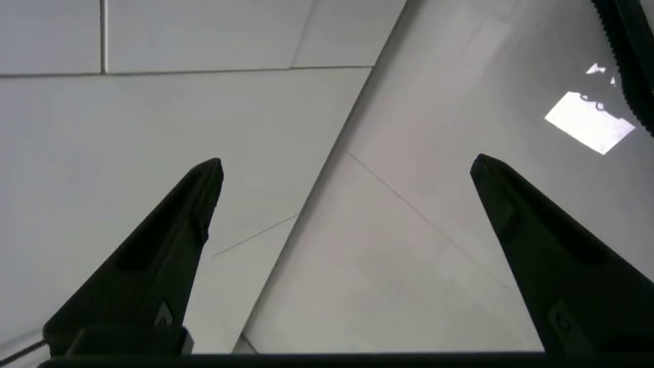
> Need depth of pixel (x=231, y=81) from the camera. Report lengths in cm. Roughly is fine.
about 36 cm
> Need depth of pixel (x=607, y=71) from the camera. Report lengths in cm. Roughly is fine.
about 50 cm
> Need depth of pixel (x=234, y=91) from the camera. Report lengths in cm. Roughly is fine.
about 37 cm
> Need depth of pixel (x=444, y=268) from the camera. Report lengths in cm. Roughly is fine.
about 74 cm
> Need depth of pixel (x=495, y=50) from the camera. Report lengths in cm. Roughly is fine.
about 56 cm
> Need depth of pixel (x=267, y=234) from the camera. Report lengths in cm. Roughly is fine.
about 65 cm
